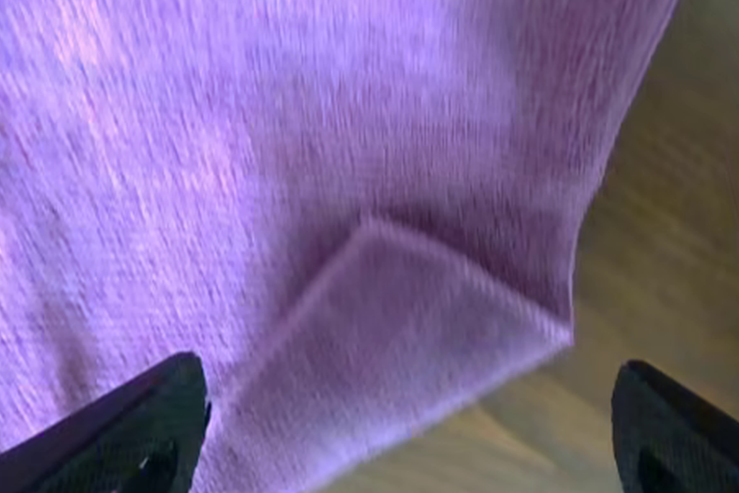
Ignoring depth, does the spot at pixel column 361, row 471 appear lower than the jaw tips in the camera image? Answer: Yes.
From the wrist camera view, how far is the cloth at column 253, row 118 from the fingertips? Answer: 8.2 centimetres.
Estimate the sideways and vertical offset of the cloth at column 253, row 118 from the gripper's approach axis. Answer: 4.0 centimetres left / 3.4 centimetres up.
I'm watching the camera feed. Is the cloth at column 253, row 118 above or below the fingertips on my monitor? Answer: Above.
